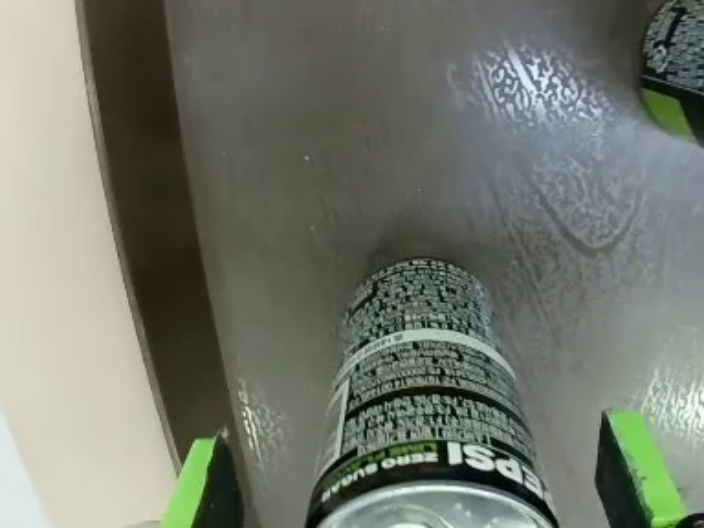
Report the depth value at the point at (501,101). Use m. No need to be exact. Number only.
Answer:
0.20
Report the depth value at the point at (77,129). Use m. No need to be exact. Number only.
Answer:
0.21
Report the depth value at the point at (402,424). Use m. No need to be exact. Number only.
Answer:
0.13
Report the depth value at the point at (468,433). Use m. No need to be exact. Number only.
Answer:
0.12
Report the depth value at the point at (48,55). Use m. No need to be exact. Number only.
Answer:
0.20
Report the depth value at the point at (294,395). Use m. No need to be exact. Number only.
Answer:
0.24
